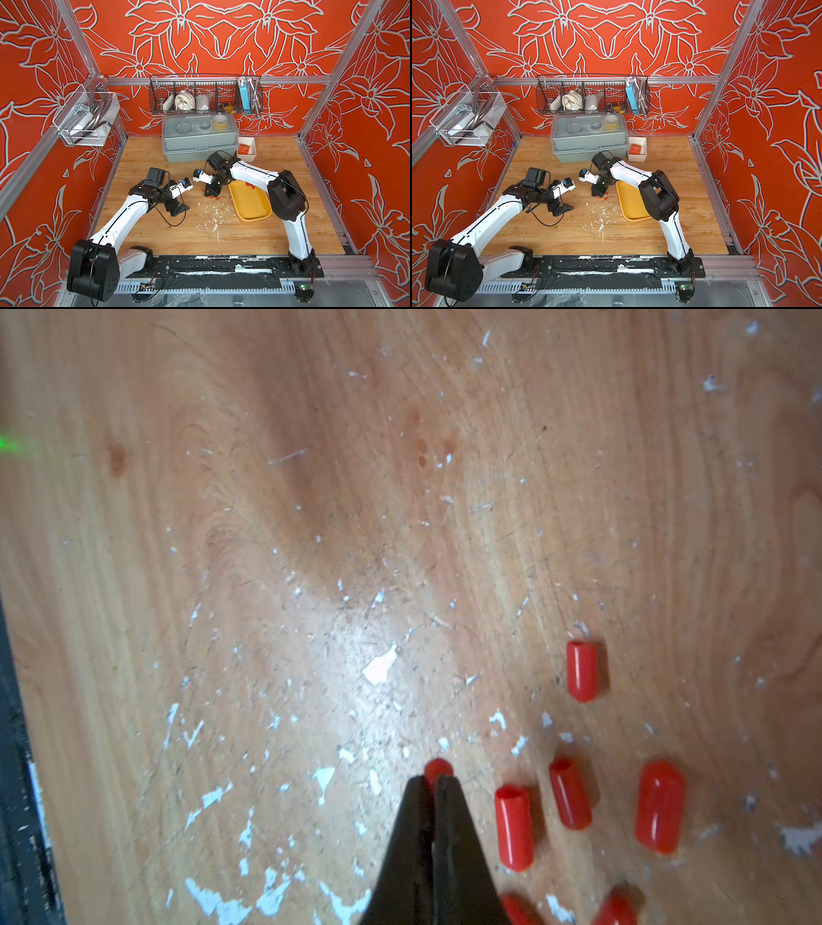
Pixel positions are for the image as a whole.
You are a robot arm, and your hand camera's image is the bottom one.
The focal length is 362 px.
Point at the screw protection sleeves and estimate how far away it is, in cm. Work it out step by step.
Pixel: (581, 671)
Endpoints: (583, 640), (584, 702)
Size in pixels = sqrt((584 - 583)**2 + (702 - 640)**2) = 62 px
True size ~ 1.9 cm
Distance = focal length * true size / size in pixels = 362 * 1.9 / 62 = 11.1 cm
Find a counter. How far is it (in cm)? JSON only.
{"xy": [329, 504], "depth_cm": 15.4}
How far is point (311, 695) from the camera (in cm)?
15.6
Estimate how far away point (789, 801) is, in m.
0.109
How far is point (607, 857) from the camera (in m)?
0.123
